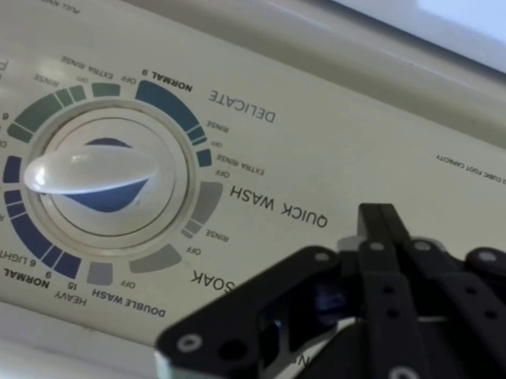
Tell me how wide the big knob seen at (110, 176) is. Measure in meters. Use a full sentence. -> The real width of the big knob seen at (110, 176) is roughly 0.02 metres.
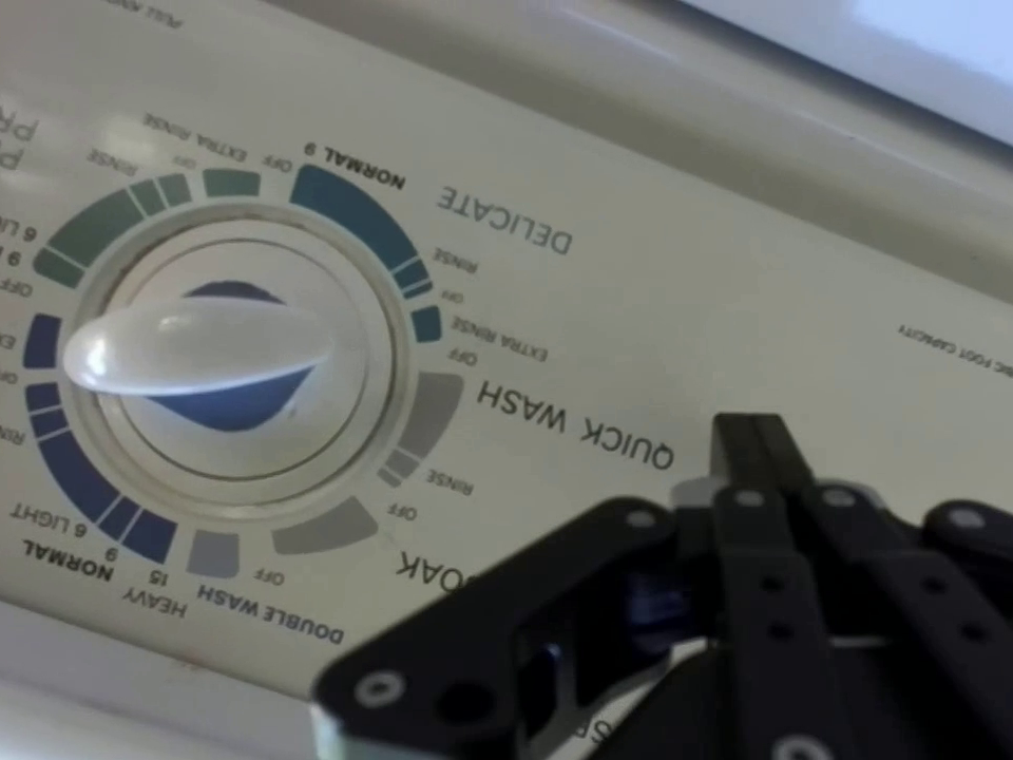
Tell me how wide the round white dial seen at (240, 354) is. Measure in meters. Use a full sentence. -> The real width of the round white dial seen at (240, 354) is roughly 0.02 metres.
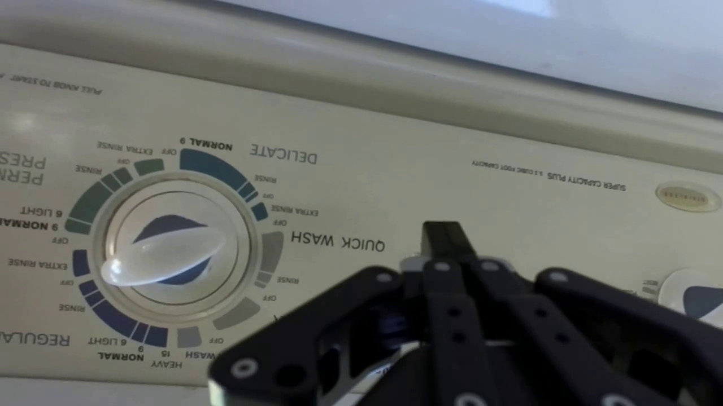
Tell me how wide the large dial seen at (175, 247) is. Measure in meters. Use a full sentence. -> The real width of the large dial seen at (175, 247) is roughly 0.09 metres.
